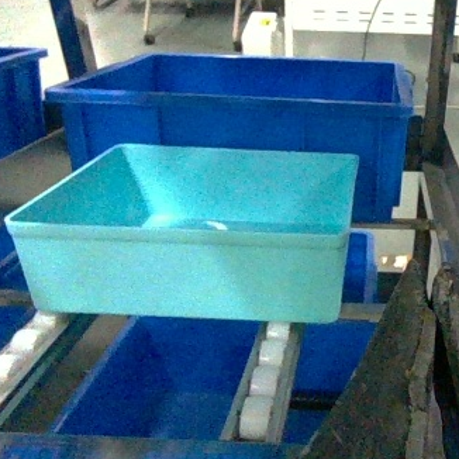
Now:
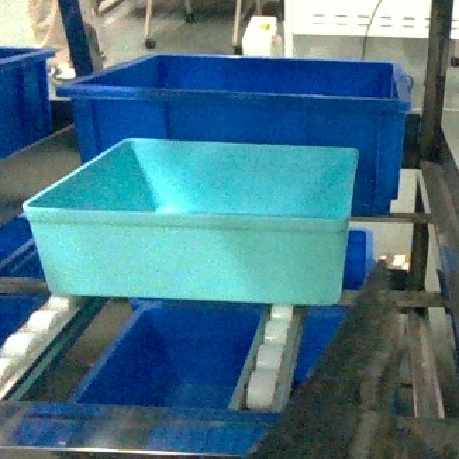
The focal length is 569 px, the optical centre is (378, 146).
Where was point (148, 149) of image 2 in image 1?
[140, 156]
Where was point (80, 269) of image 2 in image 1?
[67, 286]
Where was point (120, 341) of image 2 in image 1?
[113, 352]
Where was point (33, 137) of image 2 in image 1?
[24, 139]
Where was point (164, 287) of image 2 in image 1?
[154, 304]
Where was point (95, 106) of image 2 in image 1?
[85, 110]
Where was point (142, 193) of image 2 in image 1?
[134, 201]
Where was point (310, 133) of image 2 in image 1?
[309, 138]
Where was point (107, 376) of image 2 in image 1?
[99, 389]
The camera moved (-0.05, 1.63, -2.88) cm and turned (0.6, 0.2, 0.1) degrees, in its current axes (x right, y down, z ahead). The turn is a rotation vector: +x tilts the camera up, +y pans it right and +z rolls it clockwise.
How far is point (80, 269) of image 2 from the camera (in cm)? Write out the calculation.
Match in image 1: (67, 286)
Lens distortion: small
Corrected for the turn = (67, 286) rotated by (-0.6, -0.2, -0.1) degrees = (64, 293)
Parallax in y = 293 - 269 = 24 px
Pixels from centre = 293 - 146 = 147 px
Depth = (focal length * move down - pixels from centre * move ahead) / parallax = (569 * 1.63 - 147 * (-2.88)) / 24 = (927.47 - (-423.36)) / 24 = 1350.83 / 24 = 56.3 cm
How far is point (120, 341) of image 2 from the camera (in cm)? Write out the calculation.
Match in image 1: (113, 352)
Lens distortion: small
Corrected for the turn = (113, 352) rotated by (-0.6, -0.2, -0.1) degrees = (110, 360)
Parallax in y = 360 - 341 = 19 px
Pixels from centre = 360 - 146 = 214 px
Depth = (focal length * move down - pixels from centre * move ahead) / parallax = (569 * 1.63 - 214 * (-2.88)) / 19 = (927.47 - (-616.32)) / 19 = 1543.79 / 19 = 81.3 cm
